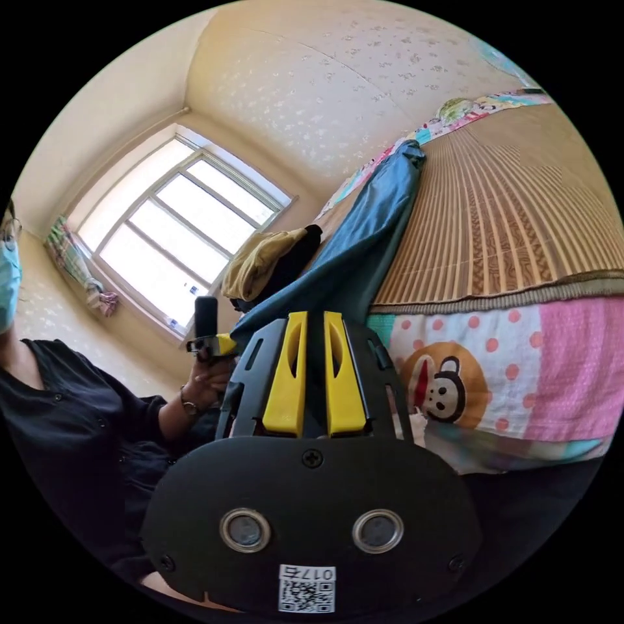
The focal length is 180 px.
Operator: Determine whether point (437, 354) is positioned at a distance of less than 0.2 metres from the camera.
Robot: yes
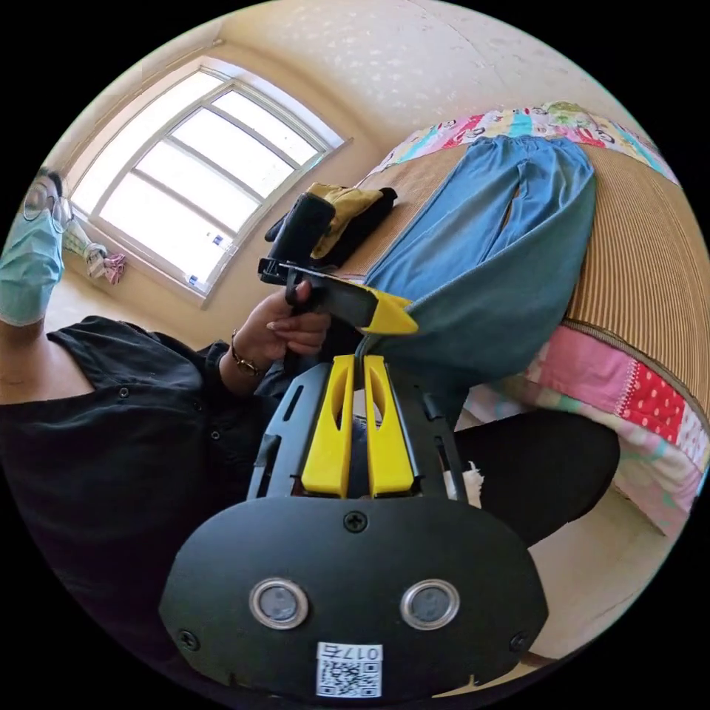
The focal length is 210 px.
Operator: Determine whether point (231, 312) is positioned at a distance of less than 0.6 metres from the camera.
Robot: no
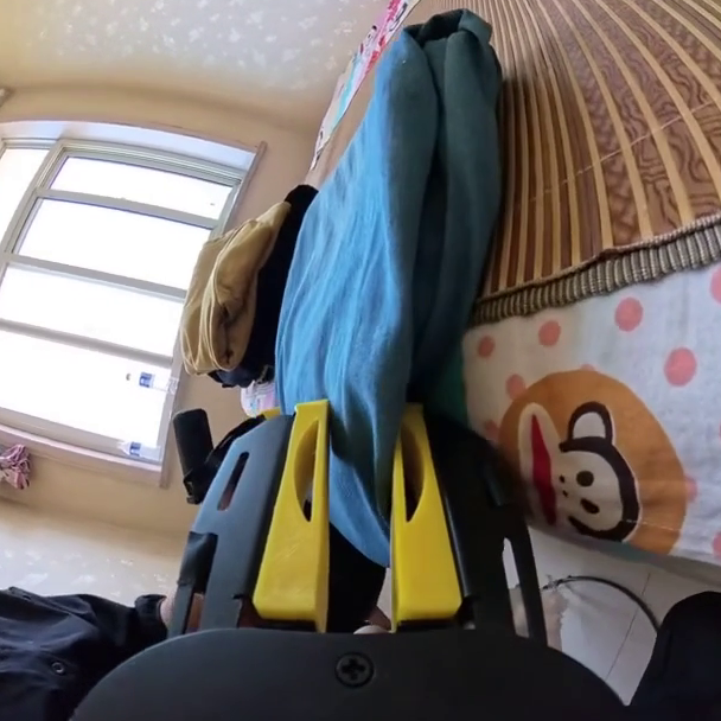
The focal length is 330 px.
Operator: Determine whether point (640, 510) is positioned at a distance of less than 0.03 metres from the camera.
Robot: no
